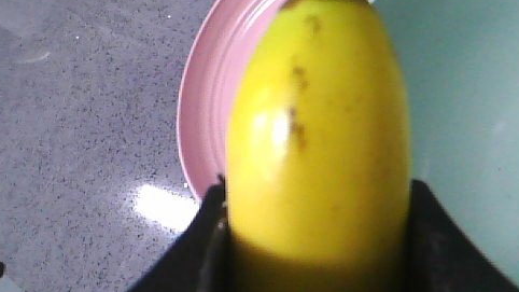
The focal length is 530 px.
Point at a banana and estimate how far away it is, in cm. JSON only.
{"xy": [318, 150], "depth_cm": 8.2}
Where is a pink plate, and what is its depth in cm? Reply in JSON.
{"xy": [234, 26], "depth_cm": 40.6}
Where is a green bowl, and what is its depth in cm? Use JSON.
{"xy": [509, 8], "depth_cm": 21.8}
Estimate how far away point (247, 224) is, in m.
0.086
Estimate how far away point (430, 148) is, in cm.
23.8
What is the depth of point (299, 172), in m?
0.082
